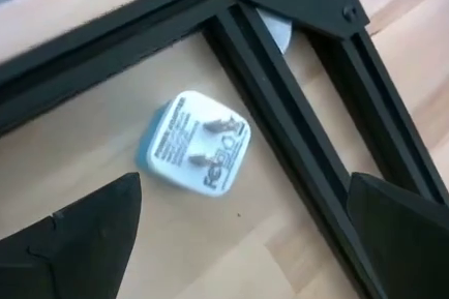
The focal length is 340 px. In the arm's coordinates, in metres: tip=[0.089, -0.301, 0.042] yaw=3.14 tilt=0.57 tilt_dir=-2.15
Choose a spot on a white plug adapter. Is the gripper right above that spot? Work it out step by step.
White plug adapter: at (195, 143)
Going straight down, the gripper lands at: (238, 187)
Error right in the picture ≈ -0.016 m
Error up in the picture ≈ 0.015 m
Picture right, in the arm's axes = (cos(yaw), sin(yaw)) = (cos(3.14), sin(3.14)) = (-1.000, 0.002)
Picture up, in the arm's axes = (-sin(yaw), cos(yaw)) = (-0.002, -1.000)
Move = error right × picture right + error up × picture up = -0.016 × (-1.000, 0.002) + 0.015 × (-0.002, -1.000) = (0.016, -0.015) m
New position = tip + move = (0.089, -0.301) + (0.016, -0.015) = (0.105, -0.316) m
Distance to move = √(0.016² + (-0.015)²) = 0.022 m
Lined up (within 0.02 m)? 0.022 ≥ 0.02, so no
